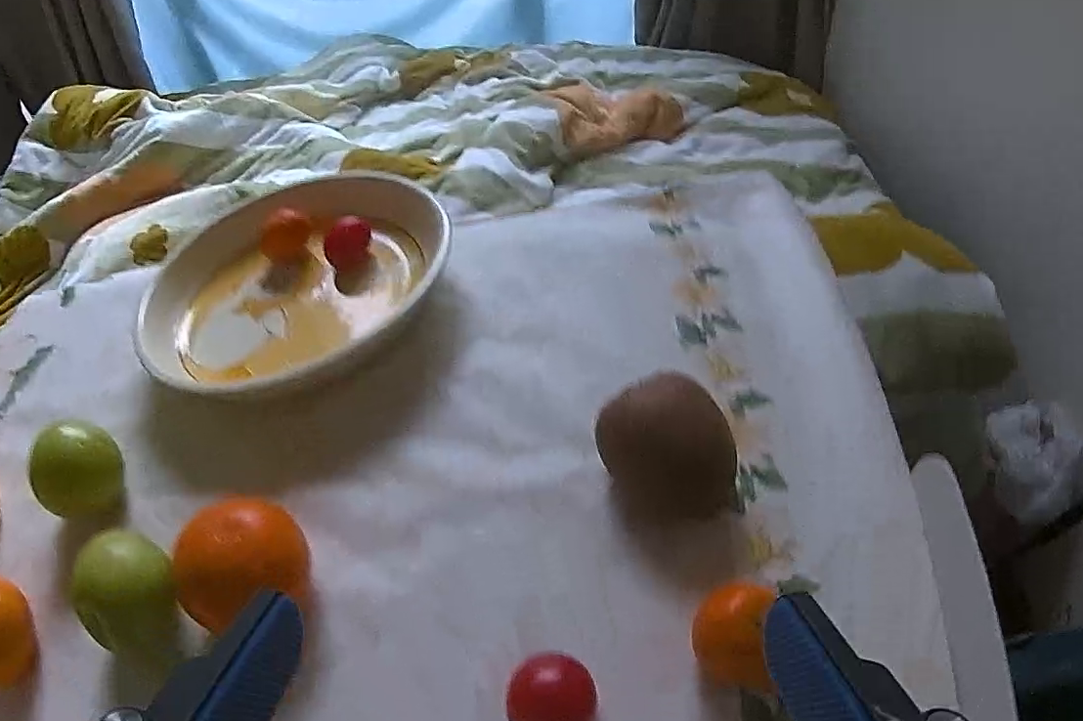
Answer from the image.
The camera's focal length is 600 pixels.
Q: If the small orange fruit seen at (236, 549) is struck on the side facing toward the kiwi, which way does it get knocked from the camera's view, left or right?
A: left
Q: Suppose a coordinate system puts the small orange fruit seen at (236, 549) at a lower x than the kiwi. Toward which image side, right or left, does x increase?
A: right
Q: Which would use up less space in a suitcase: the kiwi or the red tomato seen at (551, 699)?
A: the red tomato
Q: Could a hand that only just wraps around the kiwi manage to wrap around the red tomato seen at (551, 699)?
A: yes
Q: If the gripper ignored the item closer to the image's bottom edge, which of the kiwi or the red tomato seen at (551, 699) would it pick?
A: the kiwi
